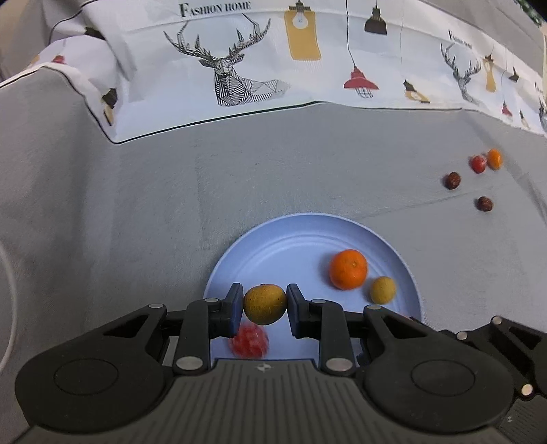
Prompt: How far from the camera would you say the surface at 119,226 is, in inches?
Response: The surface at 119,226 sits 10.2 inches from the camera.

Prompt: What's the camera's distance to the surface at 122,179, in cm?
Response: Along the camera's viewing axis, the surface at 122,179 is 29.3 centimeters out.

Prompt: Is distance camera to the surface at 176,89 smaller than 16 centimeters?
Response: no

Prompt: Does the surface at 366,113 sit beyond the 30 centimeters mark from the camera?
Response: yes

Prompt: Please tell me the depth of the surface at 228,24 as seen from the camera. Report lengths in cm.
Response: The camera is separated from the surface at 228,24 by 34.0 centimeters.

